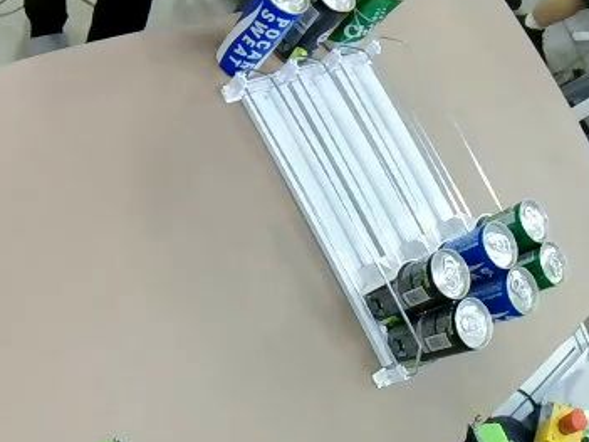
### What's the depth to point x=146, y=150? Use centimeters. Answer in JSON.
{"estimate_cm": 61.0}

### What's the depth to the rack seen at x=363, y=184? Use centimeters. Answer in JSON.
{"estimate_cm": 72.8}

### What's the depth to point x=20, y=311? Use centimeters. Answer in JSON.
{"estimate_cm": 49.4}

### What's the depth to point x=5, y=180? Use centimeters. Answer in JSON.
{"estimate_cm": 52.7}

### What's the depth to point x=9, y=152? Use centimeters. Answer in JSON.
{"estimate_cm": 53.8}

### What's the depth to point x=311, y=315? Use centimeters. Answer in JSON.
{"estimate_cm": 64.0}

